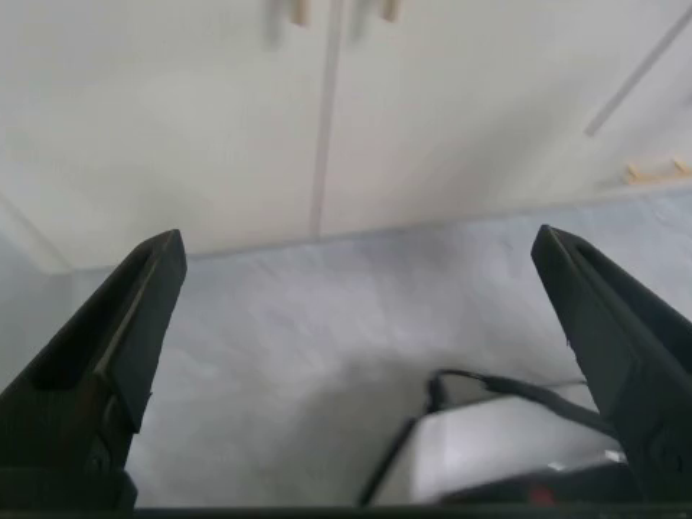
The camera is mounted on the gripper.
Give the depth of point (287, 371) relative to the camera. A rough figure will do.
84 centimeters

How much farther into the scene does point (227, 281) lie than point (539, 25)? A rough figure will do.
37 centimeters

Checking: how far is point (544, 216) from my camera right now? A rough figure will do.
104 centimeters

